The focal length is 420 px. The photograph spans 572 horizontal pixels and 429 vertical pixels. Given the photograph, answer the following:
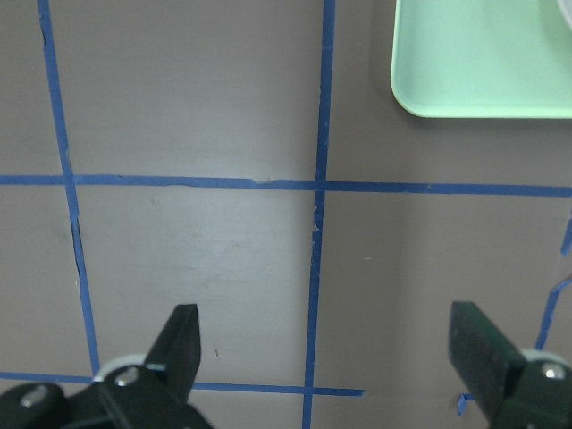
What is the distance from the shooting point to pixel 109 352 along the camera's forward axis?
0.459m

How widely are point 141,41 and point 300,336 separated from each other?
0.322 metres

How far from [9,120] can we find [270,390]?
37.9cm

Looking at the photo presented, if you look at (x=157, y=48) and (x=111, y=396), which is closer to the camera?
(x=111, y=396)

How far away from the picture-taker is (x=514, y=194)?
0.387m

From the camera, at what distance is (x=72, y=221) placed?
412mm

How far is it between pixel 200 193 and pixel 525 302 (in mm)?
341

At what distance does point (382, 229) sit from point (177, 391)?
1.026ft

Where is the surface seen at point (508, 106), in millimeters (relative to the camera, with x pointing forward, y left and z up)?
(361, -187, 92)

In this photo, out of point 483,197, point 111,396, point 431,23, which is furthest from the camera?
point 483,197

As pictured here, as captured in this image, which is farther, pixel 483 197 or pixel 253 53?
pixel 483 197

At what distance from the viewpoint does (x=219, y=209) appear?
0.403 m

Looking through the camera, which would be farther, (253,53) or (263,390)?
(263,390)

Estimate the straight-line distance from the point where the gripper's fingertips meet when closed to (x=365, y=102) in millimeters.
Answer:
253

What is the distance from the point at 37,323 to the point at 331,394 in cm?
33.0

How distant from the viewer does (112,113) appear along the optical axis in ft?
1.243

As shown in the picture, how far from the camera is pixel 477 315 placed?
13.0 cm

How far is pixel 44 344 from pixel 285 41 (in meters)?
0.409

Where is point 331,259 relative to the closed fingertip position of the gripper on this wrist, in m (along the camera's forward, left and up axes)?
(0.256, -0.026, -0.008)

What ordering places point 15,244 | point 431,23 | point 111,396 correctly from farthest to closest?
1. point 15,244
2. point 431,23
3. point 111,396

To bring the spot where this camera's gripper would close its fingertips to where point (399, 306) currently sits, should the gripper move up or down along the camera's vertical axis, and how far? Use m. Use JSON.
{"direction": "down", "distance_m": 0.057}

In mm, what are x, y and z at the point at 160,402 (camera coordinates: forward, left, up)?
(88, 28, -40)

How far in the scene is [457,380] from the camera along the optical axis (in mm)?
454

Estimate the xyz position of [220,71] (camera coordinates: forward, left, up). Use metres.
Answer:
(0.364, 0.064, 0.123)

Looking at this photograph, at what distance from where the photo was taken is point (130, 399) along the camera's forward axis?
0.091 meters

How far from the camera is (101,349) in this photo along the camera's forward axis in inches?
18.03

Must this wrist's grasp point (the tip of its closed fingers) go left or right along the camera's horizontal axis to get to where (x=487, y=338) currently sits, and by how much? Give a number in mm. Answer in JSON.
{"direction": "right", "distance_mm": 43}
